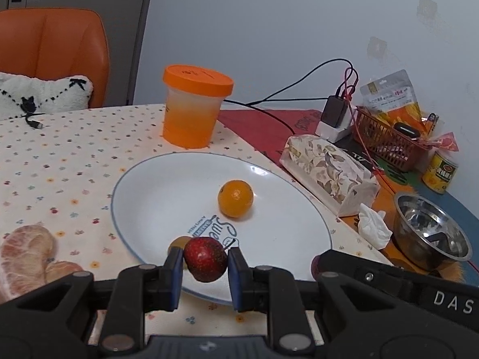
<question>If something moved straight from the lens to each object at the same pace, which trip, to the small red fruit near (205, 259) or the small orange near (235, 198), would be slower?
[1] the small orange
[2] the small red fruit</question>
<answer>[1]</answer>
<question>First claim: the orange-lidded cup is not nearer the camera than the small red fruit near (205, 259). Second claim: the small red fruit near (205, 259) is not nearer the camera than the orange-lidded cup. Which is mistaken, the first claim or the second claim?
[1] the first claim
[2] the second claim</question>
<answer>[2]</answer>
